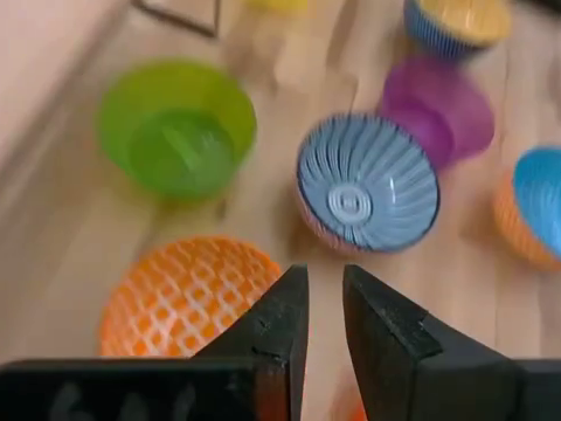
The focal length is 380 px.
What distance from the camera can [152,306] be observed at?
24.6cm

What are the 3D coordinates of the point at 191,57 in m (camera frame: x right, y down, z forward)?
(-0.088, -0.151, 0.378)

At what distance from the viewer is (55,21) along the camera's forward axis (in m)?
0.360

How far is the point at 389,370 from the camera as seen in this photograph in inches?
2.71

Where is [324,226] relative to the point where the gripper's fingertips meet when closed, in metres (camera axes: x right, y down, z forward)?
(0.018, -0.009, 0.165)

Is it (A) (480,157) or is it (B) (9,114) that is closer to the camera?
(B) (9,114)

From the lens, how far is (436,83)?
414mm

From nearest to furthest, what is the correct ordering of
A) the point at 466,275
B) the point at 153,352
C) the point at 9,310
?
the point at 153,352, the point at 9,310, the point at 466,275

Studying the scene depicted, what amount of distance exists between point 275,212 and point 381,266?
10.7cm

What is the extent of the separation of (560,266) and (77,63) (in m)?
0.462

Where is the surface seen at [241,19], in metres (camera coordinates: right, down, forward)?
(-0.042, -0.207, 0.412)

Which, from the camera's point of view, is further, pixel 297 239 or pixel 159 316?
pixel 297 239

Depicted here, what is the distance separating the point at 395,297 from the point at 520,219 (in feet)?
0.960

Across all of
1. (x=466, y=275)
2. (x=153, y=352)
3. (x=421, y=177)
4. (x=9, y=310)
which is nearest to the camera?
(x=153, y=352)

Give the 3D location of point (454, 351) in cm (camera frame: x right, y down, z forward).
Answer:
(2.8, 2.2, 5.9)

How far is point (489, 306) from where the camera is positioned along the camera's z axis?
345mm

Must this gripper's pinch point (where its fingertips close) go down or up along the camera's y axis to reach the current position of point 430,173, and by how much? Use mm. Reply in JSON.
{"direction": "up", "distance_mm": 51}

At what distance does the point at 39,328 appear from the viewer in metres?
0.268

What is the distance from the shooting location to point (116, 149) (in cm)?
30.2

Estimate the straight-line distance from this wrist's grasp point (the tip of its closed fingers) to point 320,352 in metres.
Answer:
0.213

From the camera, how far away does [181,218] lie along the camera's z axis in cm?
31.8

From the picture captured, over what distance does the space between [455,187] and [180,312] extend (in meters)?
0.297

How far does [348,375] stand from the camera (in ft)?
0.976

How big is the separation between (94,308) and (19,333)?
4.9cm

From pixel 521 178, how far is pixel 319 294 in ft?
0.755

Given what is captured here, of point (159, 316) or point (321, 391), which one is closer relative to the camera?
point (159, 316)

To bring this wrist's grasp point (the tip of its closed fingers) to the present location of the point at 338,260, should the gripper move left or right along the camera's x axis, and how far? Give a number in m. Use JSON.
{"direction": "right", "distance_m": 0.038}
